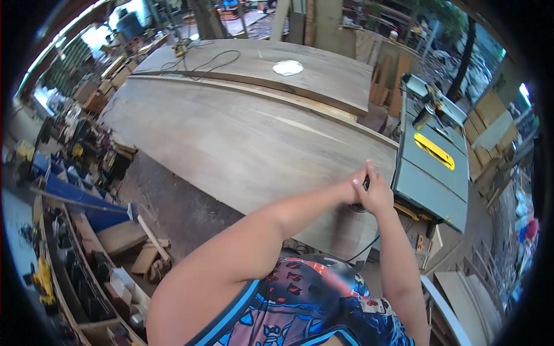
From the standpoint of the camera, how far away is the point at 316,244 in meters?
0.565

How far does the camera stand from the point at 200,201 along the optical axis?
1.590 meters

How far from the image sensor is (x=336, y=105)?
0.754 meters

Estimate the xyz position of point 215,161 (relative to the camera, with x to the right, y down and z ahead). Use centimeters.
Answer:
(-24.2, -7.4, 71.5)

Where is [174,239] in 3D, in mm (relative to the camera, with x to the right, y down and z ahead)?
(-927, 579, 1427)

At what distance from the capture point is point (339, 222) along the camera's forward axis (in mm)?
587

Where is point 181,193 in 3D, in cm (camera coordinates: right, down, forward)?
(-90.4, 15.1, 160.2)

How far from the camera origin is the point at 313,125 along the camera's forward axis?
74.6 cm

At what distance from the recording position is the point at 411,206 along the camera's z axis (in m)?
0.773

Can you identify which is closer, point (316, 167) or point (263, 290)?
point (263, 290)

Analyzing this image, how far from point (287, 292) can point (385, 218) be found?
33.5cm

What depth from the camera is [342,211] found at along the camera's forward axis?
0.596 meters

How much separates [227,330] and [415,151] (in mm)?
962

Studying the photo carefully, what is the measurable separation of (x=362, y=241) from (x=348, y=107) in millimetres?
592

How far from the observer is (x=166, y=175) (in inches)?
68.64

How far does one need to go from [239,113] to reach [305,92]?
0.348m

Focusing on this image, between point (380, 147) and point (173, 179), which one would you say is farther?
point (173, 179)

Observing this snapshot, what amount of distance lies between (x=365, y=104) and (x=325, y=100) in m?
0.205

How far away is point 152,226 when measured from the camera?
149.7 cm

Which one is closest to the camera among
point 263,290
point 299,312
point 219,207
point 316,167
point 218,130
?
point 299,312

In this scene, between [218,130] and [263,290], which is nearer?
[263,290]

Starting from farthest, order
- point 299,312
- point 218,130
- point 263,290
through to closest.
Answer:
point 218,130 > point 263,290 > point 299,312

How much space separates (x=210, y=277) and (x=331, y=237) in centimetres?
49.7
